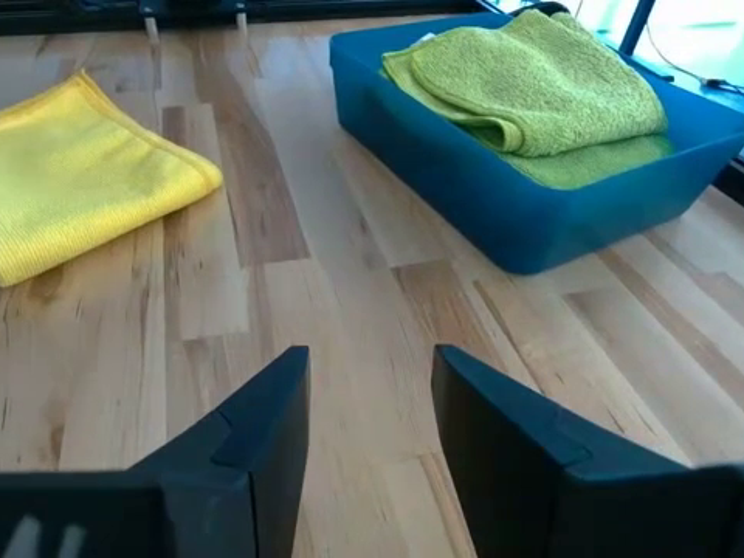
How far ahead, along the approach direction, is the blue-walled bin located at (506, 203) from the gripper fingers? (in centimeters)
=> around 18.0 centimeters
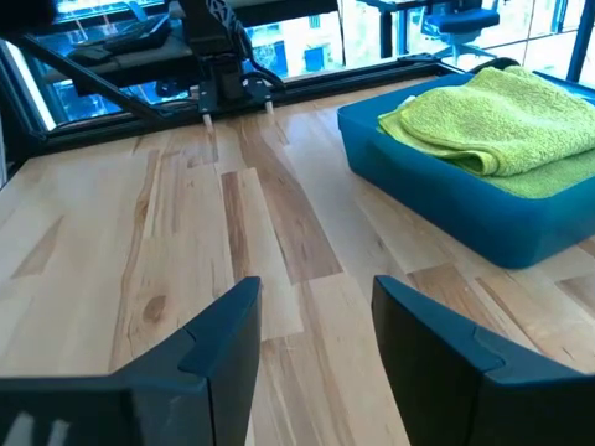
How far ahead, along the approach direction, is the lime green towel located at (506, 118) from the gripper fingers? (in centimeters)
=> around 26.4 centimeters
